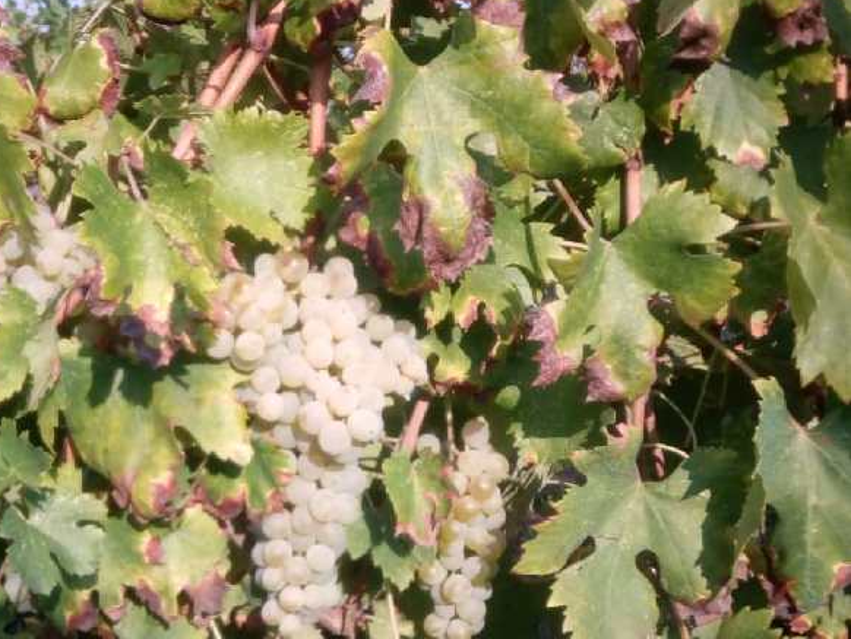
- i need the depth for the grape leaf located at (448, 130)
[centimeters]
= 89.0
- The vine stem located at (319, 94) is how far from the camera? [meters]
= 0.975
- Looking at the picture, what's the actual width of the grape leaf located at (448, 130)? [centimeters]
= 13.2
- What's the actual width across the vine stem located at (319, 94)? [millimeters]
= 11
